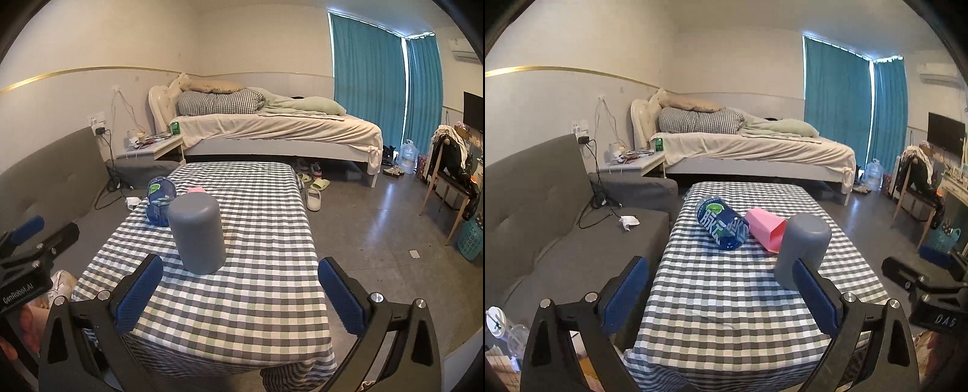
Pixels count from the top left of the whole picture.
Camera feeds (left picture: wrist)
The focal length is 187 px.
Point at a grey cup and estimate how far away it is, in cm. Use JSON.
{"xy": [198, 233], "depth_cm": 21.7}
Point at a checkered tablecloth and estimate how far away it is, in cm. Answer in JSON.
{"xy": [256, 289], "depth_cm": 22.8}
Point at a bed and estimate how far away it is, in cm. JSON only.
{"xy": [271, 129], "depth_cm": 145.0}
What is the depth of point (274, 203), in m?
0.409
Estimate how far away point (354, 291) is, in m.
0.065
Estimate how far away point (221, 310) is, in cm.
20.3
